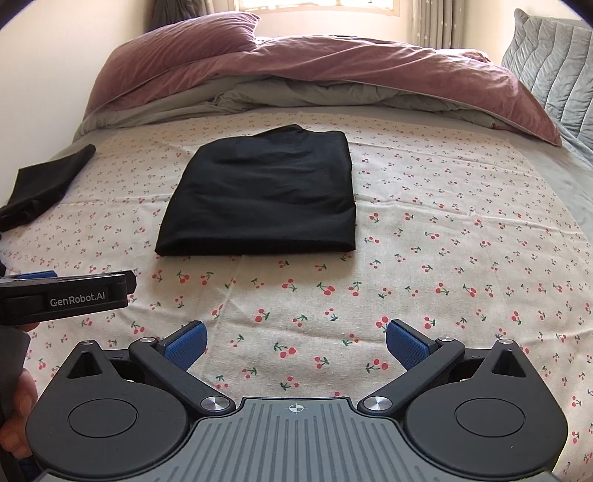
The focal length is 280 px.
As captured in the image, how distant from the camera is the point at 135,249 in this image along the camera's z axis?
0.308 m

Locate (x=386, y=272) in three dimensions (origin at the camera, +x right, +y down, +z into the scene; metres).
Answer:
(0.086, 0.015, 0.265)

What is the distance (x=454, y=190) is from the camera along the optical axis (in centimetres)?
37.7

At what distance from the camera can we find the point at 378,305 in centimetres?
23.8

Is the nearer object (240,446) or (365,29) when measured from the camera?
(240,446)

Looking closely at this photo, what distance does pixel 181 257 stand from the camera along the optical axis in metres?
0.293

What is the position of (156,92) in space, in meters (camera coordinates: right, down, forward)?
(-0.451, -0.520, 0.677)

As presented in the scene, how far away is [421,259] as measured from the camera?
274mm

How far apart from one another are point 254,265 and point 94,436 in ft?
0.798

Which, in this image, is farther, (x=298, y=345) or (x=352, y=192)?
(x=352, y=192)

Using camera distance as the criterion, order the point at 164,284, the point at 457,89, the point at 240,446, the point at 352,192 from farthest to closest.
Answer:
the point at 457,89 → the point at 352,192 → the point at 164,284 → the point at 240,446

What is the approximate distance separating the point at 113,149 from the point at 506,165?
37.72 inches

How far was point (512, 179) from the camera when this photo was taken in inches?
16.35

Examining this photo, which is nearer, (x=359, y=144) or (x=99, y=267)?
(x=99, y=267)

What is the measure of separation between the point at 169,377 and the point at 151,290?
231 mm

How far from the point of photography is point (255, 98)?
0.650 metres

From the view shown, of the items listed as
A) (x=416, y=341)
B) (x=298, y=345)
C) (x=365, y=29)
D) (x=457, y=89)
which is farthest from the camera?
(x=365, y=29)

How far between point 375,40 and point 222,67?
471mm

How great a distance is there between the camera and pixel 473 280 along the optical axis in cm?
25.0

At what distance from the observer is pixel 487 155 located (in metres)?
0.481

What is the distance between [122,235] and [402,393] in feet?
1.271

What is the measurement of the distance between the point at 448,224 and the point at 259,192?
9.46 inches

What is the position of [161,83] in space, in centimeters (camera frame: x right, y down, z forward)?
(-43.0, -54.2, 66.6)
